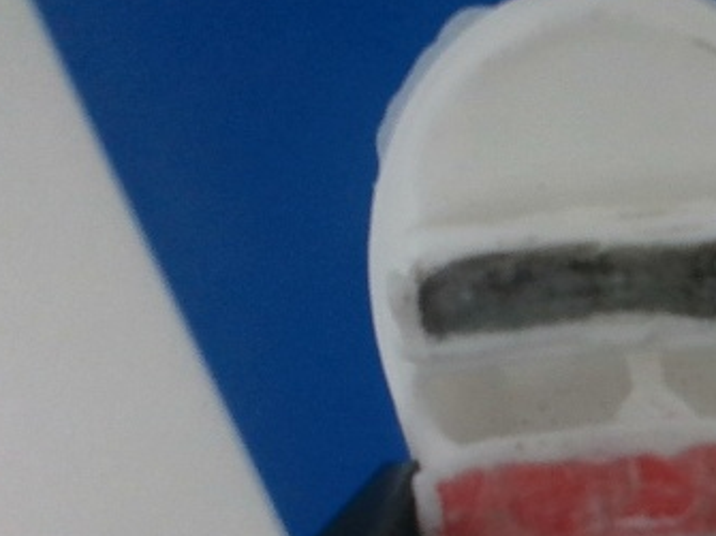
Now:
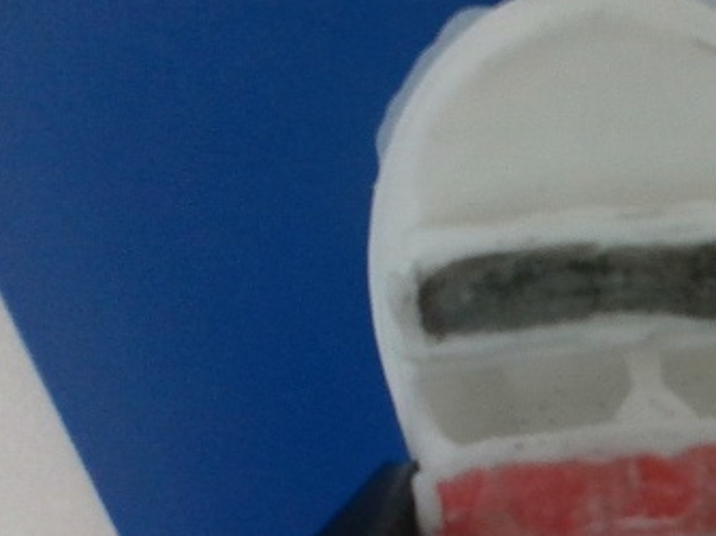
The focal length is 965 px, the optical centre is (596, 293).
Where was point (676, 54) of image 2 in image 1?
moved
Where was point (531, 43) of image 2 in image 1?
moved
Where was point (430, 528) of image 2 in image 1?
on the gripper
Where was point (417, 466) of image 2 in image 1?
on the gripper
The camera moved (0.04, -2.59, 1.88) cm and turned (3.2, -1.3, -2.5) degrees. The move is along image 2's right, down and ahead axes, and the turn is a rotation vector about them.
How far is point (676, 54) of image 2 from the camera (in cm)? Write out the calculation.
Match in image 1: it moved, so can't triangulate
Depth ≈ 10.6 cm
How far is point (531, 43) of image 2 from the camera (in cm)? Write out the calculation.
Match in image 1: it moved, so can't triangulate
Depth ≈ 10.6 cm
